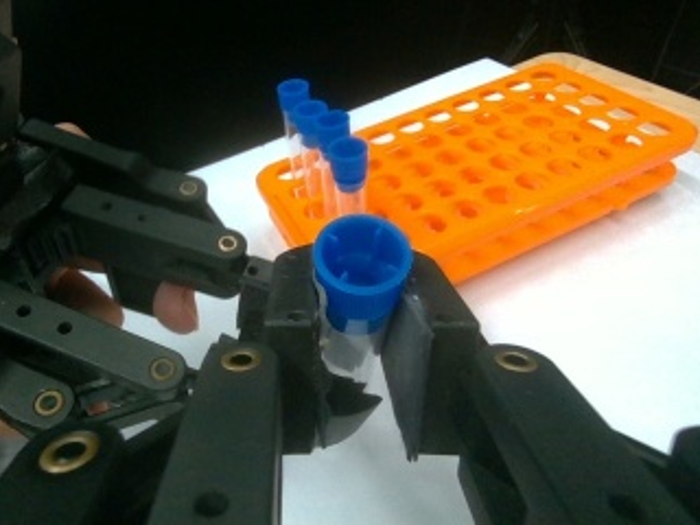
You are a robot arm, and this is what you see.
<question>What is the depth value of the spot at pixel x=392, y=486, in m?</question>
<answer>Around 0.212 m.</answer>
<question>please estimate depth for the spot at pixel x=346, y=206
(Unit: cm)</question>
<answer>It's roughly 21.1 cm from the lens.</answer>
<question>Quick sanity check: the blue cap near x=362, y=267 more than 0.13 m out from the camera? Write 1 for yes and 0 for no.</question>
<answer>0</answer>
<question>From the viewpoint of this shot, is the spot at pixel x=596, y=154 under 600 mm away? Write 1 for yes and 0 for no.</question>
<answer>1</answer>
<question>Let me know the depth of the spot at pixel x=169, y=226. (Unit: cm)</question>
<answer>12.3 cm from the camera.</answer>
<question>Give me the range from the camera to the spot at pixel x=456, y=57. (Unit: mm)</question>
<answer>About 1325 mm.</answer>
